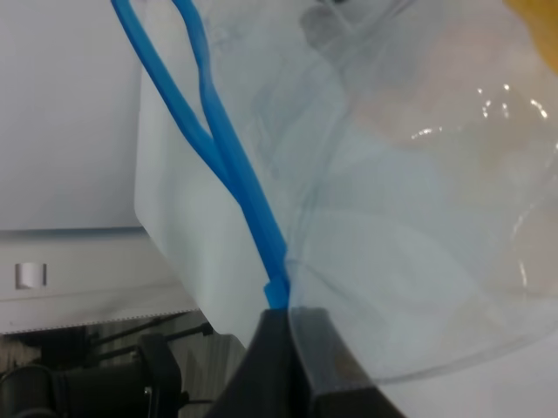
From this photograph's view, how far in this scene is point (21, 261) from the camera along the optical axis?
1.267 m

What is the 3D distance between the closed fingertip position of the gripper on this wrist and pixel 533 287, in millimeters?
185

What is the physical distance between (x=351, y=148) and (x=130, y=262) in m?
1.121

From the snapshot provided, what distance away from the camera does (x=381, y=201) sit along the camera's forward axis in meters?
0.338

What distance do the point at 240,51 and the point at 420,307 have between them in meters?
0.301

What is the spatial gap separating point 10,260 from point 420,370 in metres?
1.195

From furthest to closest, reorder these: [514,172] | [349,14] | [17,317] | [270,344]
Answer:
[17,317] → [349,14] → [514,172] → [270,344]

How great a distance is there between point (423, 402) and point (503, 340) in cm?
6.4

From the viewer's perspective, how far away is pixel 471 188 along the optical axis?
290 mm

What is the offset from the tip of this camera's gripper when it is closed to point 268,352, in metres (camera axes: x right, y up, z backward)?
(-0.005, 0.004, 0.025)

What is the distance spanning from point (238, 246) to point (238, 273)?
2.6 centimetres

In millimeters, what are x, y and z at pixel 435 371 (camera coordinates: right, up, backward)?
(86, -90, -298)

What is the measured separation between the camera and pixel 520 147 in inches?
10.70

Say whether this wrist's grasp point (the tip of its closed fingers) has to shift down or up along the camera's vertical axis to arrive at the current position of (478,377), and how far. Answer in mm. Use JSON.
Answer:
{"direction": "down", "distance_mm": 57}

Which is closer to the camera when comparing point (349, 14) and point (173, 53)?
point (349, 14)

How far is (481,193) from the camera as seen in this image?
0.285 metres

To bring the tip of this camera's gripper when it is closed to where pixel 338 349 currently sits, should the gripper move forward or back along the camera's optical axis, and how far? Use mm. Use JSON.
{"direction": "back", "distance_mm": 23}

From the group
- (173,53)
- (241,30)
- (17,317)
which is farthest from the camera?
(17,317)

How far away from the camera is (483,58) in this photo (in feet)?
0.963

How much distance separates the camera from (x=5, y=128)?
31.75 inches

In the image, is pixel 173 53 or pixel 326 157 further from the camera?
pixel 173 53

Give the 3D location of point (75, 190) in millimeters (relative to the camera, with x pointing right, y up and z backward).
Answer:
(-350, 34, -911)

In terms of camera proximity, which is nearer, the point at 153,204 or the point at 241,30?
the point at 241,30

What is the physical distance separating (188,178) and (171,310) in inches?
39.58

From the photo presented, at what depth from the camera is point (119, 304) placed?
4.790 feet

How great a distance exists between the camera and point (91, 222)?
37.80 inches

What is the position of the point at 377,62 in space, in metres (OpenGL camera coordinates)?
(0.064, 0.098, -0.354)
